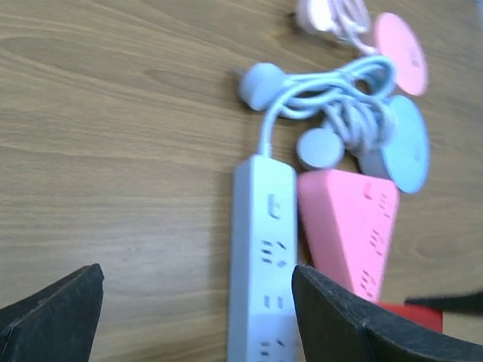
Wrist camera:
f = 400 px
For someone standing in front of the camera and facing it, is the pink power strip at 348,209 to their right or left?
left
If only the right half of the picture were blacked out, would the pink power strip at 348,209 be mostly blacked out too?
yes
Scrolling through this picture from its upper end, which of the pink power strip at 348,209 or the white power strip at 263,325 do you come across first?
the pink power strip
